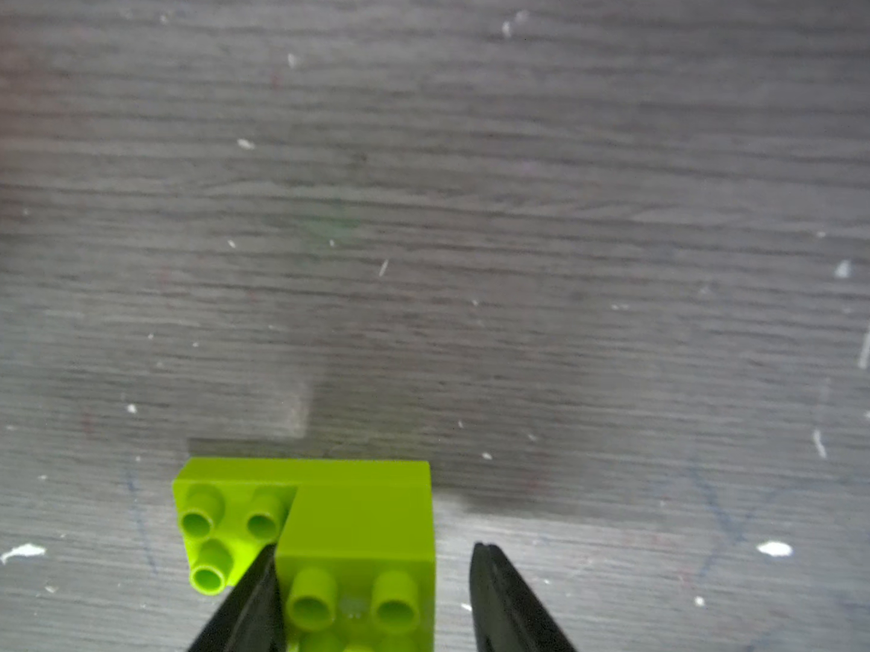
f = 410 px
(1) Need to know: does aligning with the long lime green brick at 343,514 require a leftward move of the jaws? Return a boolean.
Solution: True
